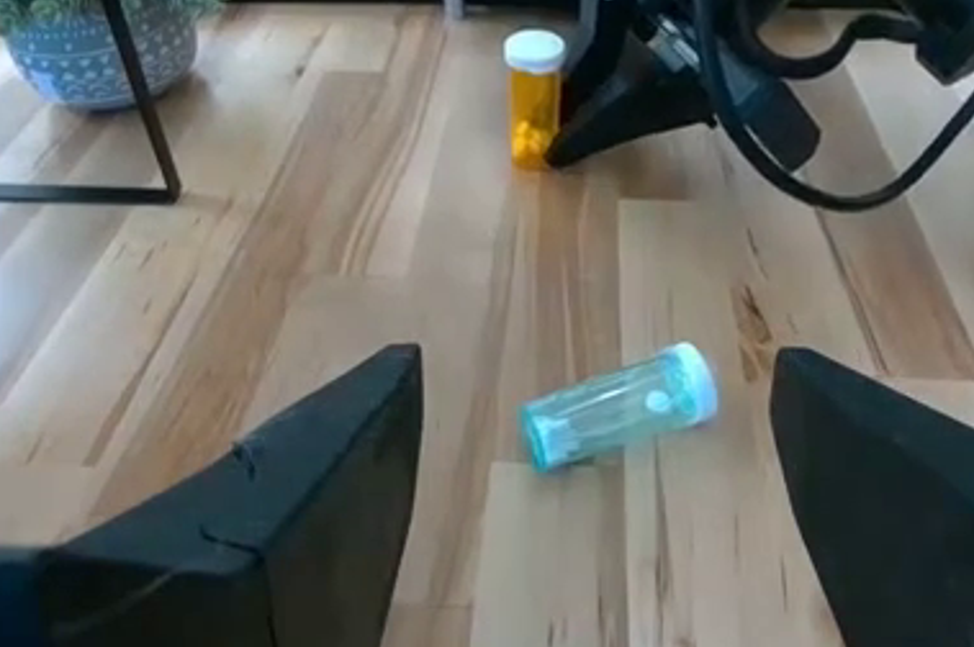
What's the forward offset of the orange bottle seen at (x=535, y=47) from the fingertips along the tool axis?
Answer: Counting only the direction the gripper points, the orange bottle seen at (x=535, y=47) is ahead of the jaw tips by 11.2 in.
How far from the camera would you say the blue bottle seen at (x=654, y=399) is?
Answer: The range from the camera to the blue bottle seen at (x=654, y=399) is 10.9 in.
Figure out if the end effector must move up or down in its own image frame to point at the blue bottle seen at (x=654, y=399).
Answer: To face the blue bottle seen at (x=654, y=399) head-on, the arm should shift in its camera frame down.
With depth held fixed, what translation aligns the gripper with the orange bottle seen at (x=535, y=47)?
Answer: Before approaching the orange bottle seen at (x=535, y=47), the arm must first move 0.5 in to the left and 0.4 in up.
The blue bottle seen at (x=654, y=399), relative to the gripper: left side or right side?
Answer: In the photo, the blue bottle seen at (x=654, y=399) is found to the right of the gripper.
